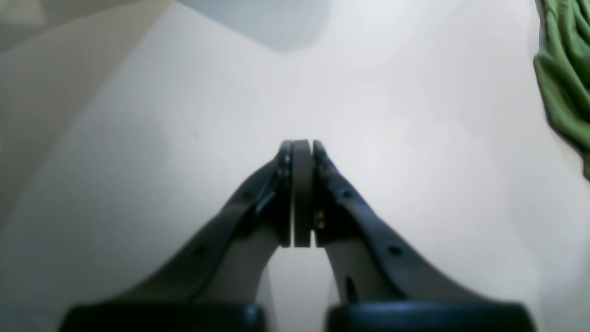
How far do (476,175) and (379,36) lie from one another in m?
0.168

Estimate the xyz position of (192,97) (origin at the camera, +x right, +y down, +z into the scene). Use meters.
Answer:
(-0.108, -0.071, 0.251)

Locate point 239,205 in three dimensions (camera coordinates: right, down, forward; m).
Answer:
(-0.019, 0.012, 0.079)

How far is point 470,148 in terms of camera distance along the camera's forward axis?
0.228 metres

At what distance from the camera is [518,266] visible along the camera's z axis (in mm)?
205

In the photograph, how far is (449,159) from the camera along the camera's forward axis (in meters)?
0.227

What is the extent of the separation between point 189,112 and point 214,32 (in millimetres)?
92

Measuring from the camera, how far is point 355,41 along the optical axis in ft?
0.860

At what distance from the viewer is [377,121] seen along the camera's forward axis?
0.783 feet

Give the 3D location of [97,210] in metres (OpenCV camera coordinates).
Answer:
(-0.186, 0.038, 0.229)

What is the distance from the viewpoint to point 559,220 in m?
0.210

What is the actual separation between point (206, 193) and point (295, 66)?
154mm

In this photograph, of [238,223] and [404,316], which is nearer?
[404,316]

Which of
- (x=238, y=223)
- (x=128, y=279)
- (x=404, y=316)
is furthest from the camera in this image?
(x=128, y=279)

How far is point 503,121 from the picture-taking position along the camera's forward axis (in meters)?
0.233

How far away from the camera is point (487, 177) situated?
0.222m

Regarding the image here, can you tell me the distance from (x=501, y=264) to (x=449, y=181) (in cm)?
7.8

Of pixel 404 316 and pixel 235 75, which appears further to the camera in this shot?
pixel 235 75

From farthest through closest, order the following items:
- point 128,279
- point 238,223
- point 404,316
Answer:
1. point 128,279
2. point 238,223
3. point 404,316

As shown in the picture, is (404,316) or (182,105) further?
(182,105)

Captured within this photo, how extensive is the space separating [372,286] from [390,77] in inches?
9.26

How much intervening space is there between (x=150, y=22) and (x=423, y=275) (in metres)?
0.334

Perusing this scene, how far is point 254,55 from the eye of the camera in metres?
0.259
